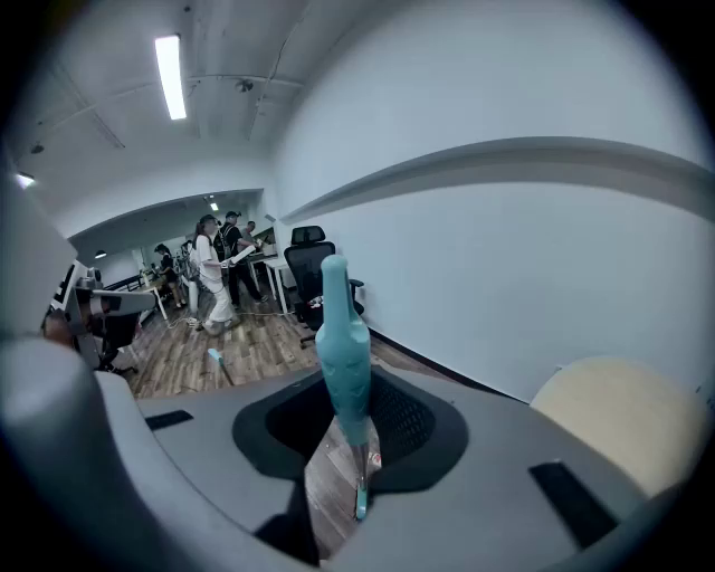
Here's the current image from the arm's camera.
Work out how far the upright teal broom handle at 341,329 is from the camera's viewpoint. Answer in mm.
The camera is 71 millimeters from the upright teal broom handle at 341,329.
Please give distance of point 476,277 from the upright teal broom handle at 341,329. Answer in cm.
Close to 104.7 centimeters.
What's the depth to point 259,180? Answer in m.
I'd say 2.543 meters.
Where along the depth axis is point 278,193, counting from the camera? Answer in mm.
It's about 2532 millimeters away.
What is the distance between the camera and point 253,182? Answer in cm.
Roughly 248.5 centimeters from the viewpoint.
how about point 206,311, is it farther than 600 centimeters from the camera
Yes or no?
No.
